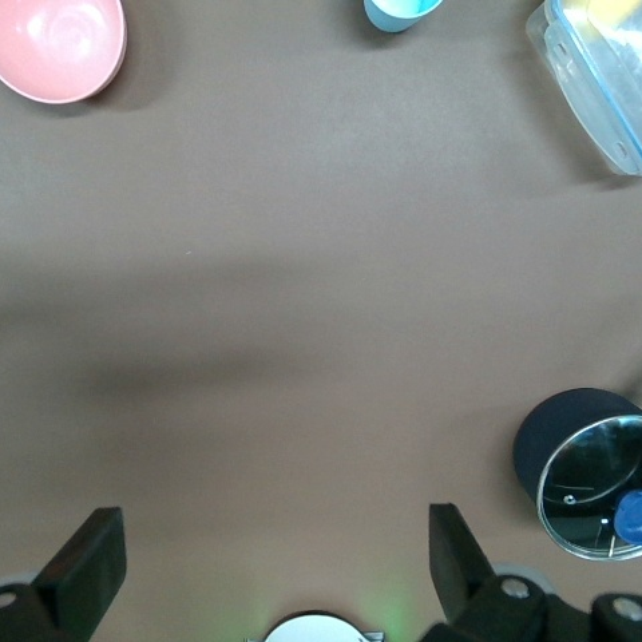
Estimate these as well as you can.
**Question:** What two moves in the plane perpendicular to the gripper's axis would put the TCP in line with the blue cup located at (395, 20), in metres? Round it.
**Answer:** Move the gripper 0.09 m to the right and 0.29 m up.

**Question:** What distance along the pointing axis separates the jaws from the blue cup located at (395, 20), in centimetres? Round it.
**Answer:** Estimated 32 cm.

